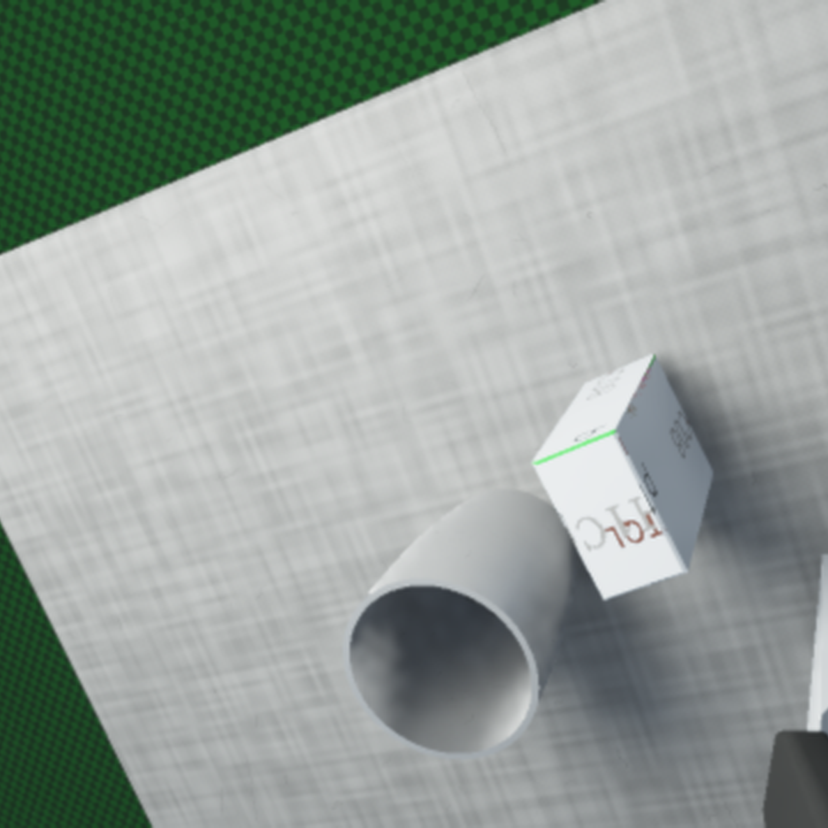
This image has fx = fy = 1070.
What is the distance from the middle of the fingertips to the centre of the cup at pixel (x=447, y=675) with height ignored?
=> 75 mm
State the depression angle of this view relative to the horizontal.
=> 62°
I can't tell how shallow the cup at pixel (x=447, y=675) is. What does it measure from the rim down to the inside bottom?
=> 60 mm
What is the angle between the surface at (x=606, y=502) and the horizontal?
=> 0°
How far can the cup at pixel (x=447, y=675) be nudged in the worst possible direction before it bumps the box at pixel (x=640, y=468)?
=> 19 mm
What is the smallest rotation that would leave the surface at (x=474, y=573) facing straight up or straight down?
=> 90°
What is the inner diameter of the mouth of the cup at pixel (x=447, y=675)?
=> 46 mm
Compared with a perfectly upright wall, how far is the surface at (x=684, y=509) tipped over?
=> 0°
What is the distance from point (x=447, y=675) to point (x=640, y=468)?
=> 93 mm
